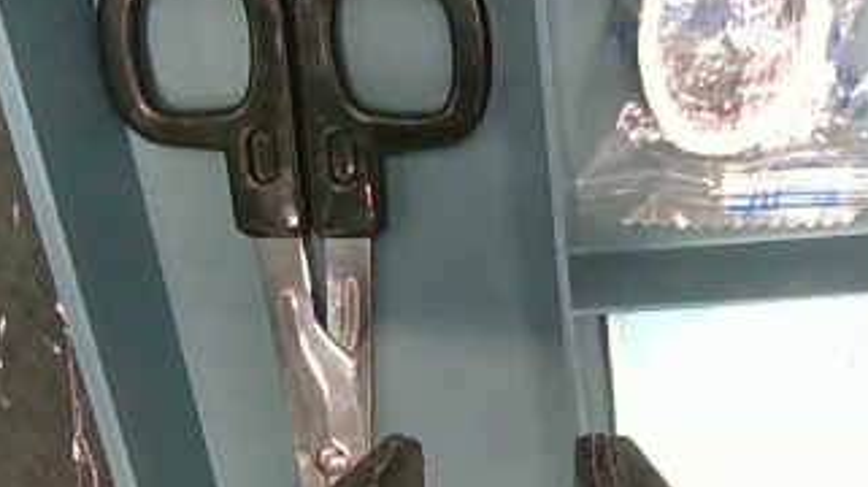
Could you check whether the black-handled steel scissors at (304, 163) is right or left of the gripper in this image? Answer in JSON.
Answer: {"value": "left"}
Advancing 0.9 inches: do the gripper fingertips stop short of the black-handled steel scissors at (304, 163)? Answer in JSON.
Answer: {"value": true}
